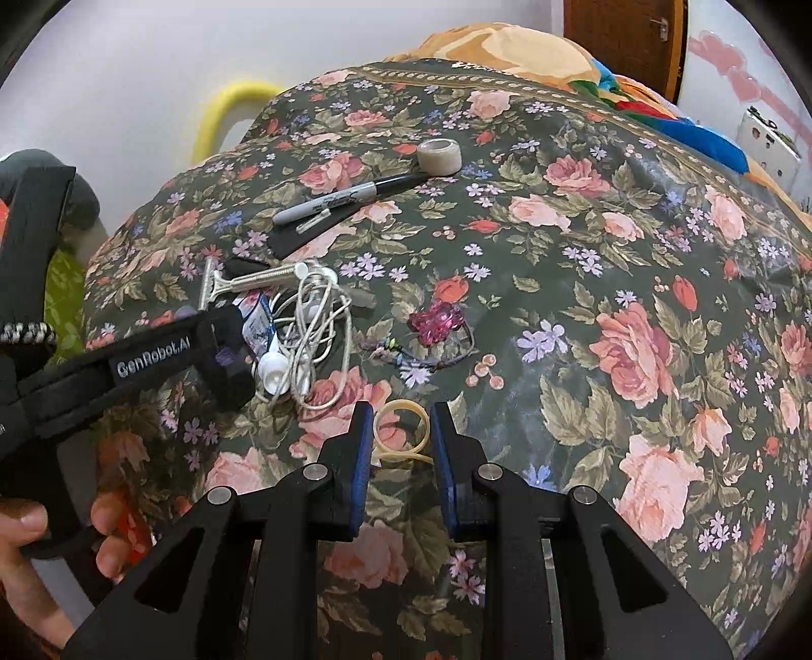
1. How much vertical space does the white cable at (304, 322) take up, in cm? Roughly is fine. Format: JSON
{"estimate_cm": 2}
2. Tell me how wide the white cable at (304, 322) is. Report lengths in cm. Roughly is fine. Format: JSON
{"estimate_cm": 4}
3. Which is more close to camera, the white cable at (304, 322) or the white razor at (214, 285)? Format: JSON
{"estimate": "white cable"}
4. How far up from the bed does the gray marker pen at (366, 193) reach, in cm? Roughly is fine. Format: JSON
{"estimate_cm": 2}
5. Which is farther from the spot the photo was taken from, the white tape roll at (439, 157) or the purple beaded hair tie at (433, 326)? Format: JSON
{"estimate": "white tape roll"}
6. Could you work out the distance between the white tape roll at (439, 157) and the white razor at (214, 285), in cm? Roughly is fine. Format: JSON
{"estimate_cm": 20}
